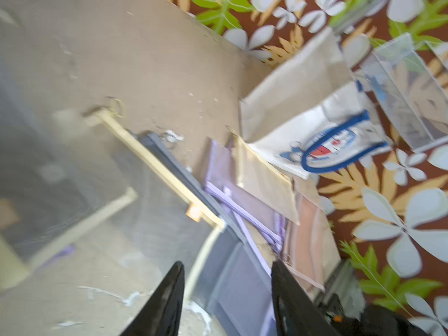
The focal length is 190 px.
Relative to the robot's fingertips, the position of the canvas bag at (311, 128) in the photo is higher.
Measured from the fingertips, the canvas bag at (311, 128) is 0.367 metres away.
